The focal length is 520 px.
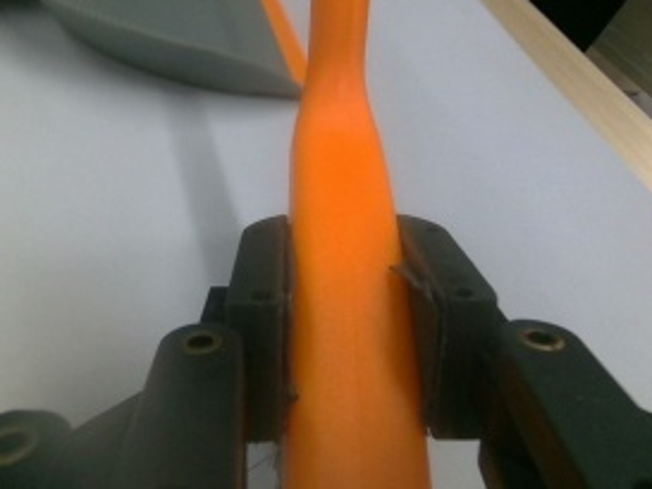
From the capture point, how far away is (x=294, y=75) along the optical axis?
0.871 feet

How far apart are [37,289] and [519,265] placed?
0.603ft

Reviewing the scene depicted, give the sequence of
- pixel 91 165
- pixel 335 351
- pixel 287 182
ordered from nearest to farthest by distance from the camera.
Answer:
pixel 335 351
pixel 91 165
pixel 287 182

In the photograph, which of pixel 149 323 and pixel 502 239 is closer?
pixel 149 323

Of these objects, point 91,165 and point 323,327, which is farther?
point 91,165

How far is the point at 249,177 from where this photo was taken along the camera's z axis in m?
0.216

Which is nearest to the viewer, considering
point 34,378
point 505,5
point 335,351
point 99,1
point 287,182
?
point 335,351

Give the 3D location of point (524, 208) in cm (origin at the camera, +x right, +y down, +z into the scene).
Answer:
(9.2, -1.7, 24.8)

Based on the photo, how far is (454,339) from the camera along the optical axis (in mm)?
76

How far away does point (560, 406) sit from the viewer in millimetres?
58

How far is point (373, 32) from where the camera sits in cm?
32.8

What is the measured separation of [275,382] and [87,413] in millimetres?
91

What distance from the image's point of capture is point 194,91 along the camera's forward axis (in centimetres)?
24.4

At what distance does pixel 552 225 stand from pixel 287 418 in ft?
0.661

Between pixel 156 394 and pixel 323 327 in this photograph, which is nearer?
pixel 156 394

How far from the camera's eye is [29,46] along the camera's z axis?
23.5 centimetres

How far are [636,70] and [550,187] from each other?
1342mm

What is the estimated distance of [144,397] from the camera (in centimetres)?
6.0

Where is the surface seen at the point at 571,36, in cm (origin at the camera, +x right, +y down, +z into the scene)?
(52.5, -44.5, 112.4)

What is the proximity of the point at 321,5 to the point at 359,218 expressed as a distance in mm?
42

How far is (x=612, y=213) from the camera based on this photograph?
26.3cm

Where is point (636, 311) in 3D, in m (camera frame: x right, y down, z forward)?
(0.128, 0.028, 0.222)

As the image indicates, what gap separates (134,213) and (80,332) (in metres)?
0.052
